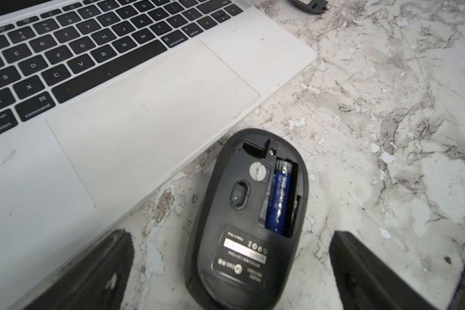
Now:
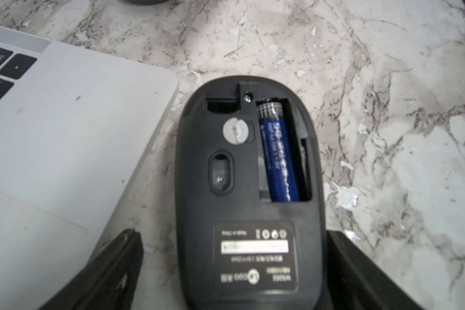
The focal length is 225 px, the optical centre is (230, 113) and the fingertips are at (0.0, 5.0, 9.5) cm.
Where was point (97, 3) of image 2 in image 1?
out of view
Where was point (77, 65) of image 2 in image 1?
[263, 23]
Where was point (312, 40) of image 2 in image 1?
[399, 78]
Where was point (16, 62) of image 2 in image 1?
[232, 7]
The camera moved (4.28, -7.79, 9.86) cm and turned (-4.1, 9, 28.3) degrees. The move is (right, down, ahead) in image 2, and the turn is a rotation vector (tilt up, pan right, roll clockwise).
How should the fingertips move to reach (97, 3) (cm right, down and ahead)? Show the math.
Match in image 1: out of view, so can't triangulate
Depth by eye ≈ 18.5 cm
Right of the camera ≈ -11.0 cm
Down from the camera ≈ -8.5 cm
From the fingertips = (right, down, depth) − fingertips = (-11.0, -8.5, 18.5) − (0.0, 5.0, 9.5) = (-11.0, -13.5, 9.0) cm
Would the fingertips close on that exact spot? no
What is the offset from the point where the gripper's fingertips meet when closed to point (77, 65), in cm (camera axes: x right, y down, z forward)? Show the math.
Match in image 1: (263, 23)
Lens distortion: small
Corrected for the turn = (263, 23) rotated by (4.1, -9, -28.3) degrees = (177, 7)
Parallax in x = 177 − 77 = 100 px
Pixels from centre = 177 − 230 = -53 px
Depth = (focal length × move right − pixels from centre × move ahead) ÷ parallax = (225 × 4.28 − (-53) × 9.86) ÷ 100 = (963 − (-522.58)) ÷ 100 = 1485.58 ÷ 100 = 14.9 cm
Right of the camera ≈ -10.1 cm
Down from the camera ≈ -3.0 cm
From the fingertips = (right, down, depth) − fingertips = (-10.1, -3.0, 14.9) − (0.0, 5.0, 9.5) = (-10.1, -8.0, 5.4) cm
Would the fingertips close on that exact spot? no
